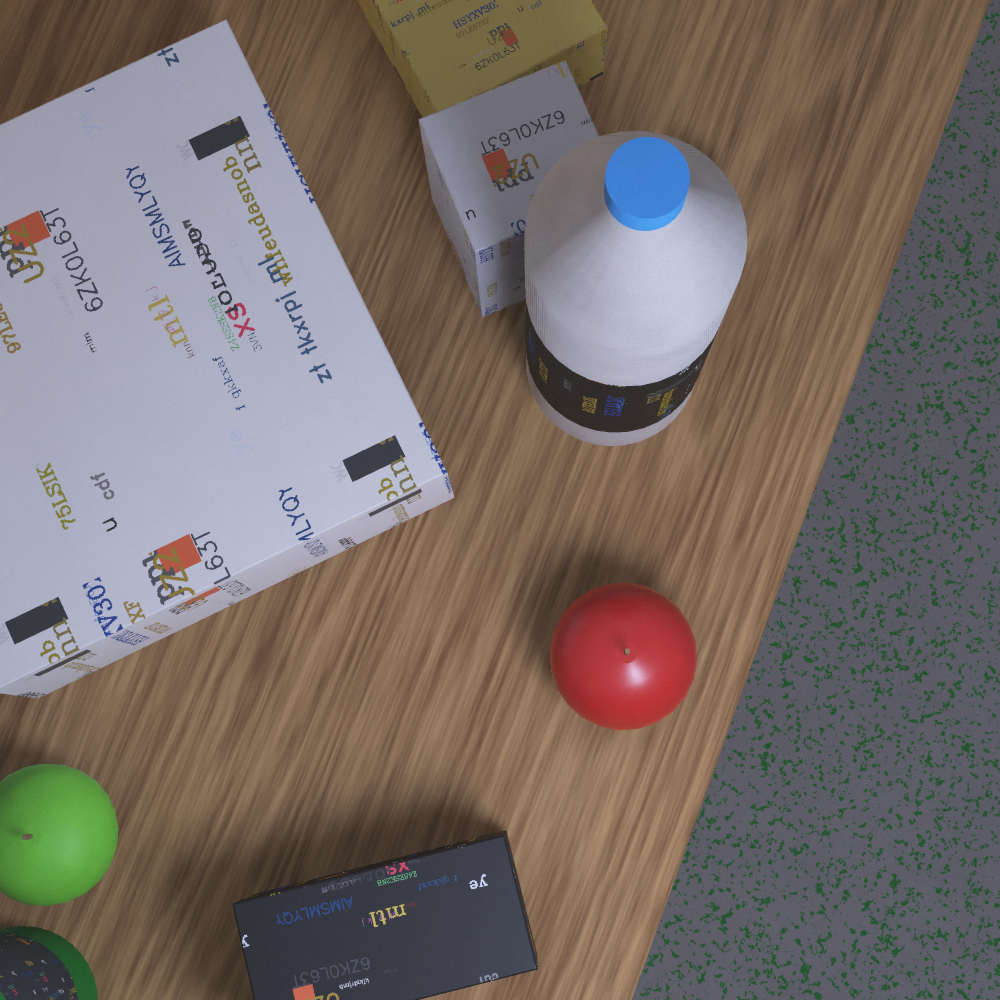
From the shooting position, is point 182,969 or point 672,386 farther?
point 182,969

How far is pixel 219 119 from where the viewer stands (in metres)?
0.923

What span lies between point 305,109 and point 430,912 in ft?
1.379

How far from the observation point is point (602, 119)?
1008mm

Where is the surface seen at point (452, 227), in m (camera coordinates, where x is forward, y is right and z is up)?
(0.942, -0.023, 0.133)

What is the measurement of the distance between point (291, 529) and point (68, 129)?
22.3 centimetres

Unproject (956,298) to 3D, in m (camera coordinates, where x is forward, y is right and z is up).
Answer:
(1.750, 0.415, 0.183)

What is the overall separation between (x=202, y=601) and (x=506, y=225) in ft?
0.760

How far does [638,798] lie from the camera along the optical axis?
3.147ft

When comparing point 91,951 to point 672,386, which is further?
point 91,951

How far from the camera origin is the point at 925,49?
1010mm

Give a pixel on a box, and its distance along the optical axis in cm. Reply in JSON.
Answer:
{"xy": [391, 927], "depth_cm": 88.4}

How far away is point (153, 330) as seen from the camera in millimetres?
909

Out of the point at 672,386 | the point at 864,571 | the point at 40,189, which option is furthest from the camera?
the point at 864,571

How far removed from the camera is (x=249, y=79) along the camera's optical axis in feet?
3.036

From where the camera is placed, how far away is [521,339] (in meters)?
0.992

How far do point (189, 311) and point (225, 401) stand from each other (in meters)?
0.047

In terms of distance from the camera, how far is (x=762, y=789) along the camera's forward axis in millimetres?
1692
